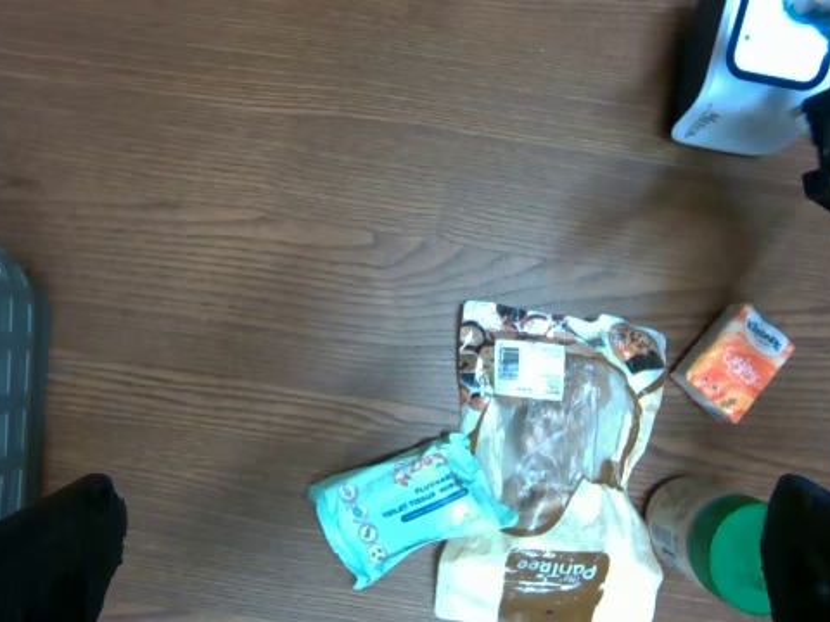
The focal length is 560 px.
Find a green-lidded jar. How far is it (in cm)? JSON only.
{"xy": [706, 519], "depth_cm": 34.6}
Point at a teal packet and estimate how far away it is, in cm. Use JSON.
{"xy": [402, 503], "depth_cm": 37.4}
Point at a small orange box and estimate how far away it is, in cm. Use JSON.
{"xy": [740, 353], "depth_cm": 40.1}
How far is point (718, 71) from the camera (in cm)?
38.5
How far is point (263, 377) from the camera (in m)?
0.407
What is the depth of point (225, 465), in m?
0.399
